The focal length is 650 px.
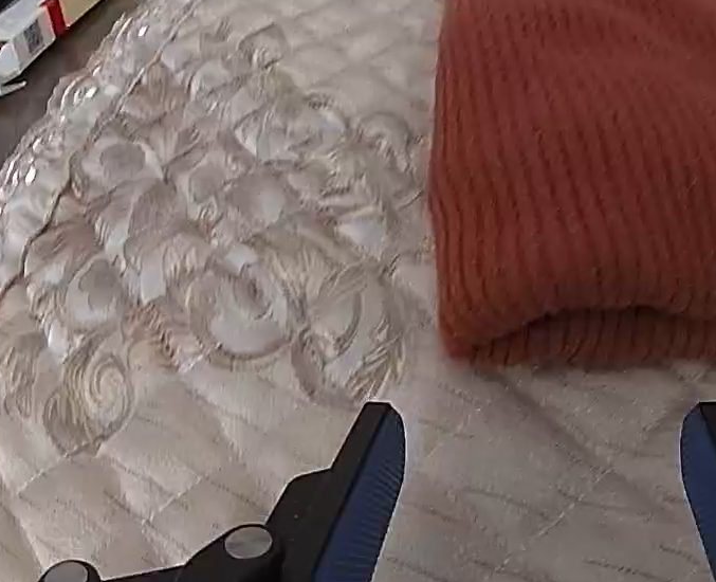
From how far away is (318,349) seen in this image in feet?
0.512

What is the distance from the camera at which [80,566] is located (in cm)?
7.9

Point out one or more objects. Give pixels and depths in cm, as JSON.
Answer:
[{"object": "quilted cream tablecloth", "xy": [210, 259], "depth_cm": 18.1}, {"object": "rust-red knitted garment", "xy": [697, 143], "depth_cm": 12.2}, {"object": "white box", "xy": [41, 26], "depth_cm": 28.8}]

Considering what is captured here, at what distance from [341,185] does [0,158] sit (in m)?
0.162

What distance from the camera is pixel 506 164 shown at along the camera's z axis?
0.135 metres

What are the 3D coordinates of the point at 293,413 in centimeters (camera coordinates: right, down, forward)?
(-1.5, 2.7, 14.6)

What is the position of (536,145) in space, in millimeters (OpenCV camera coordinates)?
(38, -31, 134)

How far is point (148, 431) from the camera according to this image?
14.9 cm

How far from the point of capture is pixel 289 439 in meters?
0.142

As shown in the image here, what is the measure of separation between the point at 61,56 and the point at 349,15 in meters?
0.154

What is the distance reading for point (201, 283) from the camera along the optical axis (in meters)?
0.175

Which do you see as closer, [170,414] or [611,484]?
[611,484]

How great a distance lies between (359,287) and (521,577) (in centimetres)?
8.2

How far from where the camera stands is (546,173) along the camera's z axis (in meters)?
0.130

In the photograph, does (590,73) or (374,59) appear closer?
(590,73)

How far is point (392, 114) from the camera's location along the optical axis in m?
0.210

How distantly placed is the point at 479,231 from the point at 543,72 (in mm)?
46

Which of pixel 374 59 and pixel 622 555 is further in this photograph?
pixel 374 59
